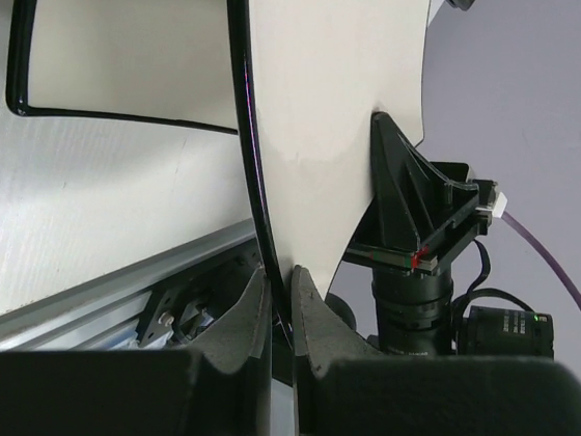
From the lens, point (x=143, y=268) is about 0.27 m away.
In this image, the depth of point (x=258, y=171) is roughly 0.11 m.
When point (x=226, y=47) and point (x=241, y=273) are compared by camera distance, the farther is point (x=241, y=273).
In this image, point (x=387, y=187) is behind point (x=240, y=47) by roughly 0.13 m.
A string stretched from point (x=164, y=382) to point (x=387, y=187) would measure 0.21 m.
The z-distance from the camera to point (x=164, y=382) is 0.03 m.
